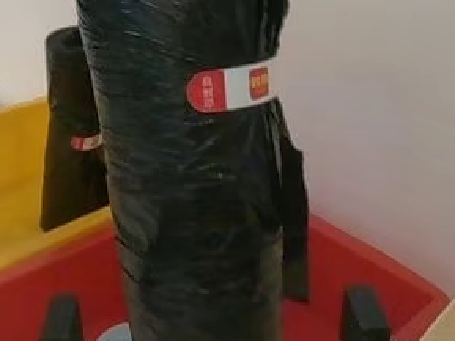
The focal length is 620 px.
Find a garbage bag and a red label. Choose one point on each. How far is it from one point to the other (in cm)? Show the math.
Garbage bag: at (184, 225), depth: about 16.0 cm
Red label: at (230, 87), depth: about 14.7 cm
Difference across the image: about 3.6 cm
Depth difference = 16.0 - 14.7 = 1.3 cm
Straight-line distance = sqrt(difference across the image^2 + depth difference^2) = sqrt(3.6^2 + 1.3^2) = 3.8 cm
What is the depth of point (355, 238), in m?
0.411
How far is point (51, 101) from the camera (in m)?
0.427
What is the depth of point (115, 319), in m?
0.409
